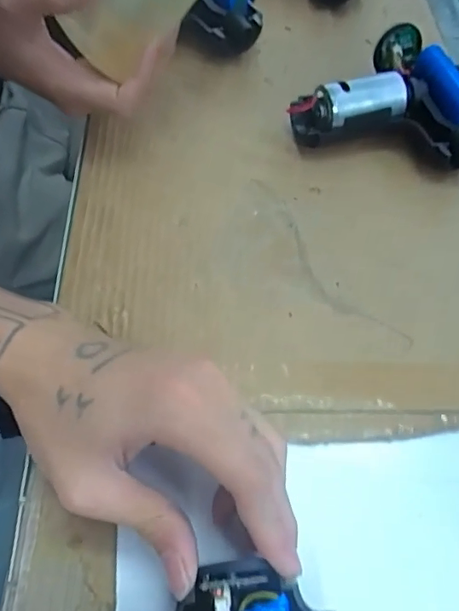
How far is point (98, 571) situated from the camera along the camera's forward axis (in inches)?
8.77

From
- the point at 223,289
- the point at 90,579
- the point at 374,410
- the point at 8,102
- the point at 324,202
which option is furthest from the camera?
the point at 8,102

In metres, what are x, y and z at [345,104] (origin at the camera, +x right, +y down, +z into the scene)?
(0.082, -0.142, 0.356)

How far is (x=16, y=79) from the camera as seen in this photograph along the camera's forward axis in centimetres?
32.8

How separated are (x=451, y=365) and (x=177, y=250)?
0.178 m

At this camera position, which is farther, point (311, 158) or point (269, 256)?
point (311, 158)

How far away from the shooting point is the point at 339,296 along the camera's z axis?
305 mm

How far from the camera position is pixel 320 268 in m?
0.312

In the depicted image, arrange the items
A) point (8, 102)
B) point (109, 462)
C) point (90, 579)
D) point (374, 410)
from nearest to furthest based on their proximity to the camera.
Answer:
point (109, 462) < point (90, 579) < point (374, 410) < point (8, 102)

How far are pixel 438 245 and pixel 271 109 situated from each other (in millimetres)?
164

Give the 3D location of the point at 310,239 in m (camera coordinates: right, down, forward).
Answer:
(0.053, -0.043, 0.327)

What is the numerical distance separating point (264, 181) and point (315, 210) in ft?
0.138

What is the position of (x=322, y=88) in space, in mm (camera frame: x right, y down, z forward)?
(65, -150, 349)

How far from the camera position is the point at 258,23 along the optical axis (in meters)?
0.411

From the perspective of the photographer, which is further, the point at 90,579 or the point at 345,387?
the point at 345,387

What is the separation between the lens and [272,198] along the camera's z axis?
0.346 meters

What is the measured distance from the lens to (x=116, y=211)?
331mm

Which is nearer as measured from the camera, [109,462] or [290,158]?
[109,462]

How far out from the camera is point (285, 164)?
14.38 inches

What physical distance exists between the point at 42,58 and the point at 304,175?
0.609 ft

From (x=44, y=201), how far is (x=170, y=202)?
28.3 centimetres

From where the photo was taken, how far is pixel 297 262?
31.5 cm

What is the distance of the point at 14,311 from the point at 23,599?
0.131 meters
